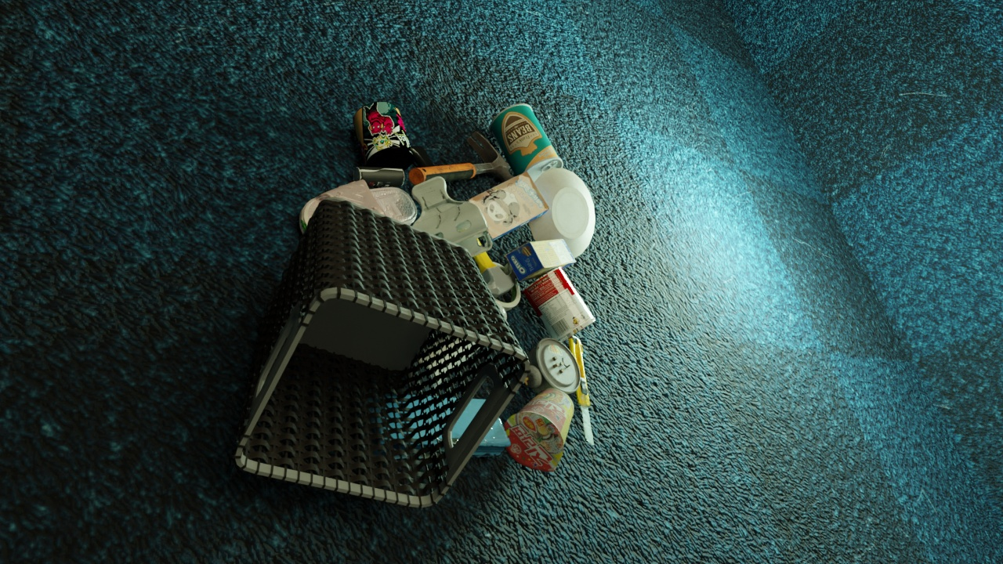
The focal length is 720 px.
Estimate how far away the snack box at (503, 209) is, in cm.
135.7
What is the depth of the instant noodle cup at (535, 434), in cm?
113.7
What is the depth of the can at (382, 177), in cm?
120.4
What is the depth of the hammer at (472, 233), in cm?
127.6
